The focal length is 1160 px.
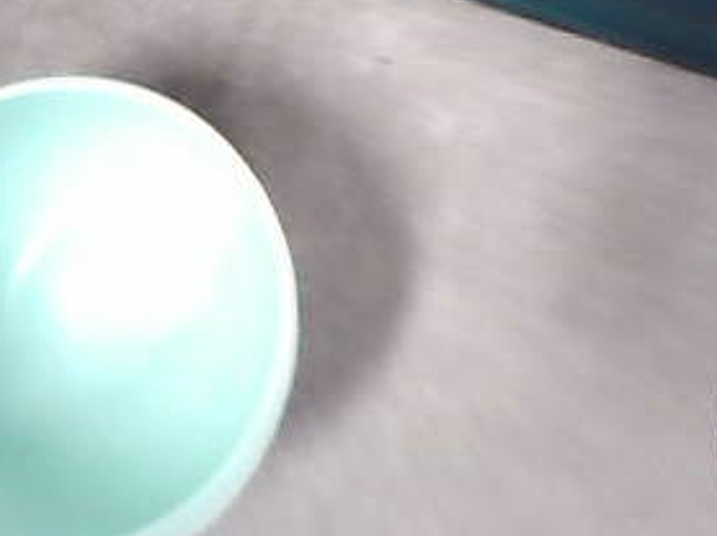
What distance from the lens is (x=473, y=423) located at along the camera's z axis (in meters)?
0.32

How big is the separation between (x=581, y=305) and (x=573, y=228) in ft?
0.07

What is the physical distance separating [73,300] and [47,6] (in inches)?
3.56

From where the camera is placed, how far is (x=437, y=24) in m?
0.33

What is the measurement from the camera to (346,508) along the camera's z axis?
0.32 meters

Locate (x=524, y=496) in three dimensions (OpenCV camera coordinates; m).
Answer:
(0.043, 0.059, 0.314)

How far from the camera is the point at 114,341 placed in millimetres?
331

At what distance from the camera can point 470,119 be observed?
0.32 meters

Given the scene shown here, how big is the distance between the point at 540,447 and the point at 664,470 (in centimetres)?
3.1

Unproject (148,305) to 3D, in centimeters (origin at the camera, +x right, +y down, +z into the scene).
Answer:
(-6.0, 1.1, 33.3)

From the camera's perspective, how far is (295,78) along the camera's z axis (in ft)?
1.09

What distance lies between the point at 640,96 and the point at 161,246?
0.14m

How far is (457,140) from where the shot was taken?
32.3 centimetres

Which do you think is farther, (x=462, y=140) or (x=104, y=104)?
(x=462, y=140)

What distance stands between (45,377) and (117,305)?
2.8 cm

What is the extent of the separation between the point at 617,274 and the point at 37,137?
15.9 cm

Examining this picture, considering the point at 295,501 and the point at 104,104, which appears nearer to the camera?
the point at 104,104

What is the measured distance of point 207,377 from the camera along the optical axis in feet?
1.04

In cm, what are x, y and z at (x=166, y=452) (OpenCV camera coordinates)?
(-5.0, 4.7, 30.4)

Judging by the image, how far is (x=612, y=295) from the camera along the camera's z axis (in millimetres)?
314
